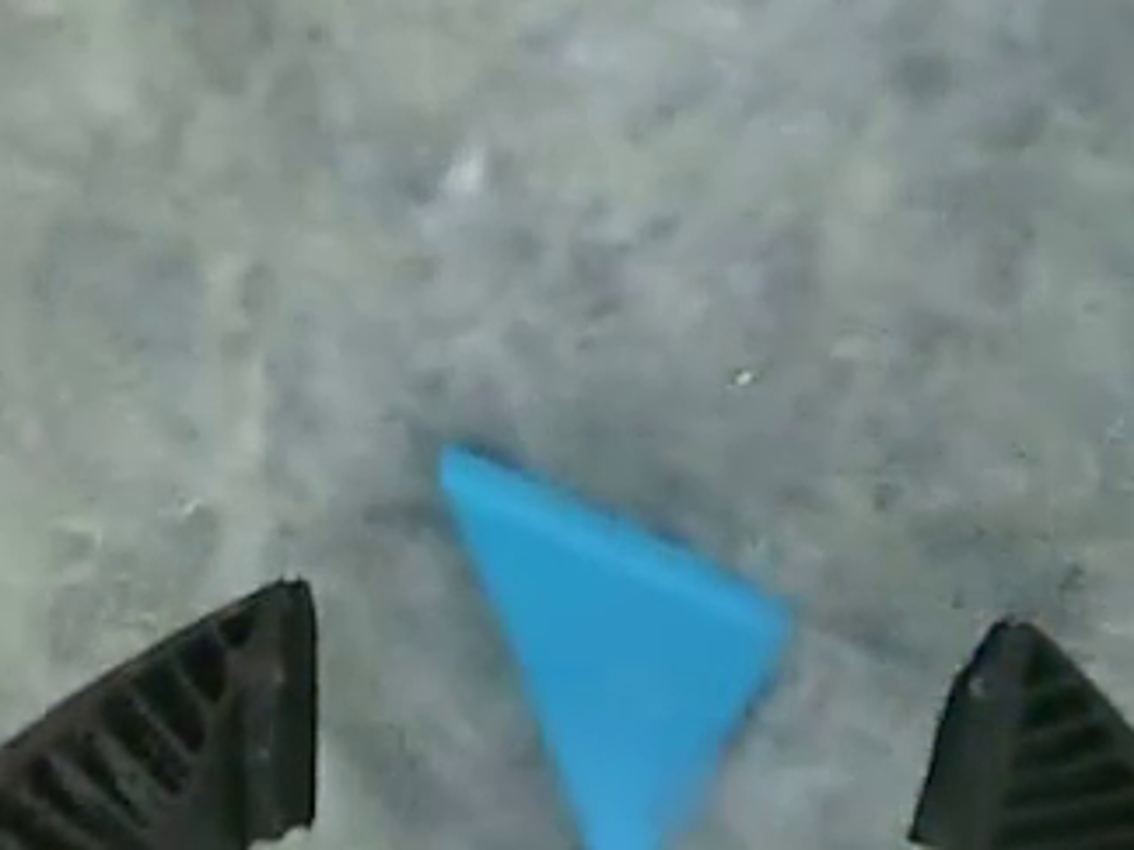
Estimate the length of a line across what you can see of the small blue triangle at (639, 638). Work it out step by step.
Physical size ≈ 2.2 cm
Endpoints: (527, 682), (760, 593)
Size in pixels = √((760 - 527)² + (682 - 593)²) = 249 px
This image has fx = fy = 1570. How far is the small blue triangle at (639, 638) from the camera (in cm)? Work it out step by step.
Depth = focal length × physical size / size in pixels = 1570 × 2.2 / 249 = 13.9 cm
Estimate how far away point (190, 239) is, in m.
0.137
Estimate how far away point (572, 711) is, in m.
0.144
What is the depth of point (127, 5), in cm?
13.2
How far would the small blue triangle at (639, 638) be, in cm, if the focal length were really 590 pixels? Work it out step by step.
Depth = focal length × physical size / size in pixels = 590 × 2.2 / 249 = 5.2 cm
